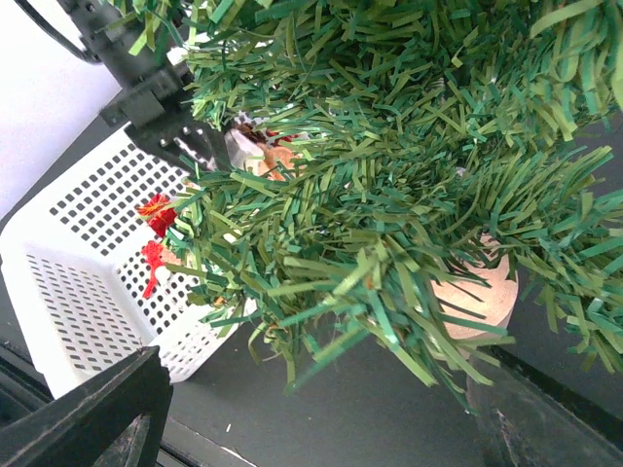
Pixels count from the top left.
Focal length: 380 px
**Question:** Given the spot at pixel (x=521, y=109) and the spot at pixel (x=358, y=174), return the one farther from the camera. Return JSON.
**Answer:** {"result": "spot at pixel (x=358, y=174)"}

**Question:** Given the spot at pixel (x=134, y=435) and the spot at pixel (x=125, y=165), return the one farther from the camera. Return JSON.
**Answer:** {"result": "spot at pixel (x=125, y=165)"}

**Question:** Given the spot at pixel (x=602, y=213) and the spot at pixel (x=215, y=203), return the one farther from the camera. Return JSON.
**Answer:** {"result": "spot at pixel (x=215, y=203)"}

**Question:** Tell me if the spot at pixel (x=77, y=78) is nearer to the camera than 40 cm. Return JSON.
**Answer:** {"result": false}

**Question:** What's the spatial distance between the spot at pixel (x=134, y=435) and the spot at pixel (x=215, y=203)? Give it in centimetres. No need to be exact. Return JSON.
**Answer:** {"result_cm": 8}

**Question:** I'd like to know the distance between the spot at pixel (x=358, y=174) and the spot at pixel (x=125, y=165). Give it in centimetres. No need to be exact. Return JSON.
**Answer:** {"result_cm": 37}

